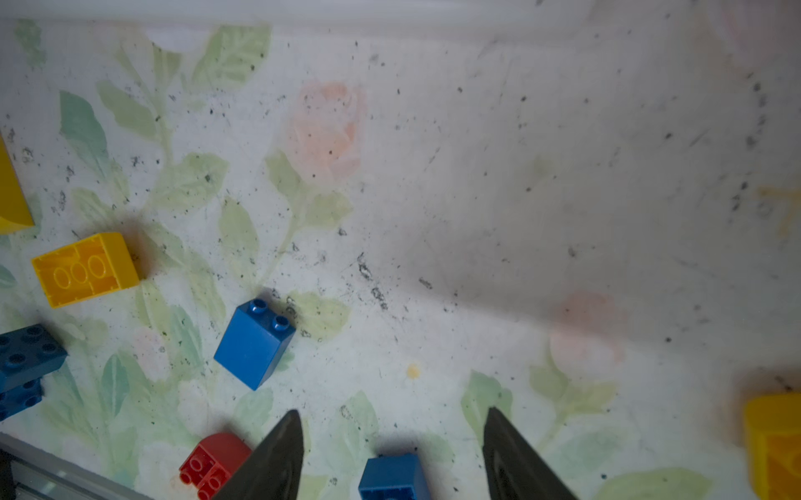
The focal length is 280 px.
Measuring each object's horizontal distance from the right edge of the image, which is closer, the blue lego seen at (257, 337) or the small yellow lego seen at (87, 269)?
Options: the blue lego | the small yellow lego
the blue lego
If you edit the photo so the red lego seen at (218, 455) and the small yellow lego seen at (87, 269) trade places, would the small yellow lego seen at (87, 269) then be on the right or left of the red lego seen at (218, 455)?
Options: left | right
right
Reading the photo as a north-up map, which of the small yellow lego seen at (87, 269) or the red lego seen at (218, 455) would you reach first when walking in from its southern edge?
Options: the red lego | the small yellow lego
the red lego
